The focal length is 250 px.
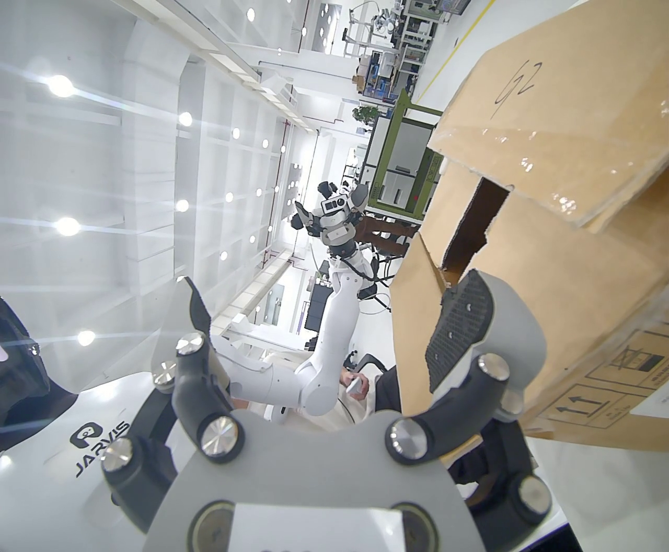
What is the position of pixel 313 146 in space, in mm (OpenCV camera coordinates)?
(-151, -2912, 5876)

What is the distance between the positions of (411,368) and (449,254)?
0.14 metres

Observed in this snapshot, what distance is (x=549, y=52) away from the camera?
14.7 centimetres

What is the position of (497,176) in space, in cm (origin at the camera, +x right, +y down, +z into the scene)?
(12.0, -6.3, 16.0)

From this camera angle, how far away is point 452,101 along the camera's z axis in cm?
31.0

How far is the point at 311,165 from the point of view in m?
5.97

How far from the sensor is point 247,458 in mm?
57

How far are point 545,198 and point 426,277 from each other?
0.20 metres

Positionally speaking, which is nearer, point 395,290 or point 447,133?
point 447,133

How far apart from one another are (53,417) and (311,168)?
6.24 m

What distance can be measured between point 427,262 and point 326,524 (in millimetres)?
311

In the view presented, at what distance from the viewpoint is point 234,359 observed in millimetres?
534

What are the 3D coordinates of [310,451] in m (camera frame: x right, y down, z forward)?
(-0.002, 0.043, 0.058)

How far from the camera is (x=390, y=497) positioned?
51mm

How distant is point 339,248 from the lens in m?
0.57

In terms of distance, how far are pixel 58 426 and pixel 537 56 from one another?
625mm

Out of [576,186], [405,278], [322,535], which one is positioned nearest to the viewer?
[322,535]

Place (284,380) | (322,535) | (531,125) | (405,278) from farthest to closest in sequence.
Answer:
(284,380), (405,278), (531,125), (322,535)

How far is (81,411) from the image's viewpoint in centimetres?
32.3

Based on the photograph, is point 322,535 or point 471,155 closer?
point 322,535

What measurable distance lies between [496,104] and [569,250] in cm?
15.5

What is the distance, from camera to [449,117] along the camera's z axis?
29.7cm

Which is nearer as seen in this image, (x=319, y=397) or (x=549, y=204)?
(x=549, y=204)
